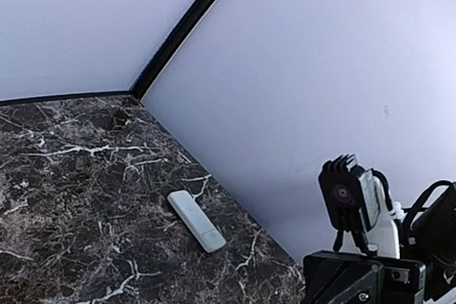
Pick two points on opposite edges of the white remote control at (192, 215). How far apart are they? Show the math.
Physical size ≈ 13.5 cm
Edge pixels: (174, 191), (218, 249)
Apparent size = √((218 - 174)² + (249 - 191)²) = 73 px
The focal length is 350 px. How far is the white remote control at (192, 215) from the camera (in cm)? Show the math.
Distance from the camera = focal length · physical size / apparent size = 350 · 13.5 / 73 = 64.7 cm
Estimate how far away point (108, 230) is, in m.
0.500
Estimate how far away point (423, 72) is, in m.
0.654
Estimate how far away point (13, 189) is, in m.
0.424
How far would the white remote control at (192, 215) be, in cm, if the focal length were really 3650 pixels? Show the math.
Distance from the camera = focal length · physical size / apparent size = 3650 · 13.5 / 73 = 675.0 cm
